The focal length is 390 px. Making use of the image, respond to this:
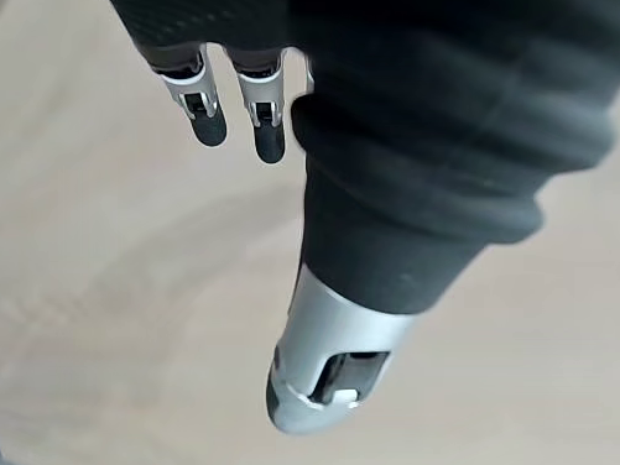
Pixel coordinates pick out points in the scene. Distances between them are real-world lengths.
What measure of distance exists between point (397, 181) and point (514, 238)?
25mm

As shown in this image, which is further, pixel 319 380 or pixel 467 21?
pixel 319 380

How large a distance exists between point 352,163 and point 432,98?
0.013 meters

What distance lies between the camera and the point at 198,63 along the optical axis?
13.6 cm

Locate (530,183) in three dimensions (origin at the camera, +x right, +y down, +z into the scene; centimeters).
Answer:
(3.1, -0.7, 5.7)

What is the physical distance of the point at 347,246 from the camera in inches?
2.43

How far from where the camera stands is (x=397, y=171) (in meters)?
0.053

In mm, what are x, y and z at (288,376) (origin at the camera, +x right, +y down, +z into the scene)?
(-4, 29, 77)

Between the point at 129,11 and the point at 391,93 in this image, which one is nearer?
the point at 391,93

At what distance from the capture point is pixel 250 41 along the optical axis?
0.265 ft

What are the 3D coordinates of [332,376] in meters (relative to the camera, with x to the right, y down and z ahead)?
(0.004, 0.028, 0.073)

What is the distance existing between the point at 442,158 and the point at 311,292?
0.102 feet

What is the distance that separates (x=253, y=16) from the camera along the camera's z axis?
71 mm

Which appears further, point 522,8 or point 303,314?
point 303,314

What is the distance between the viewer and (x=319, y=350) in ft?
0.232

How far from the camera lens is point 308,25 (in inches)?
2.13

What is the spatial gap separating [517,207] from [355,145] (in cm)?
2.6

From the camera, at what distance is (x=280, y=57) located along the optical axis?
15.1cm

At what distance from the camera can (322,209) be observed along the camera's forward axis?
0.063m

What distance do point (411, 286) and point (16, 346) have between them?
0.706m

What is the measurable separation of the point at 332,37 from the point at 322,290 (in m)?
0.038
